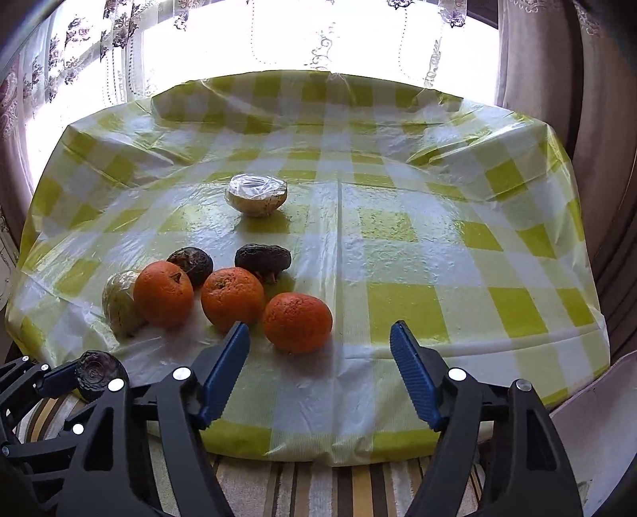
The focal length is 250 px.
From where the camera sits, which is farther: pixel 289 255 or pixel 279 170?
pixel 279 170

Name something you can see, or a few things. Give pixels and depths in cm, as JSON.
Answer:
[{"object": "table", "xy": [438, 239], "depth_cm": 23.2}]

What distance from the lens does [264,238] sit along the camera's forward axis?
225 mm

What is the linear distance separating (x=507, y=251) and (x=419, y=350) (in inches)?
9.12

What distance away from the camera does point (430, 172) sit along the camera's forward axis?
0.376m

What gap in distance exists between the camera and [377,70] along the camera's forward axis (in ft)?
1.453

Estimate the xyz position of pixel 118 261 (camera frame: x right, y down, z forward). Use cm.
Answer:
(-21.7, -0.3, 19.6)

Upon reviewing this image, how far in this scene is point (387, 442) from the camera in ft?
0.331

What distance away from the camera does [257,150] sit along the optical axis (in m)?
0.430

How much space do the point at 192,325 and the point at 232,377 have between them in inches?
3.23

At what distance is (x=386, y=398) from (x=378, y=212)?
198 millimetres

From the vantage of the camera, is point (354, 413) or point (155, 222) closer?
point (354, 413)

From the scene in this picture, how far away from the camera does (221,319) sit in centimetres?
13.5

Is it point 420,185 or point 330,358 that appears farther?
point 420,185

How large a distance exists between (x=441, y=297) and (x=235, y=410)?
16.5cm

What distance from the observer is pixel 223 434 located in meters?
0.101

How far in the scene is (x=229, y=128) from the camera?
0.461 meters

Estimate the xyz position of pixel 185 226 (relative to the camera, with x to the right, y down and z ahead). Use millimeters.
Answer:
(-150, -41, 240)
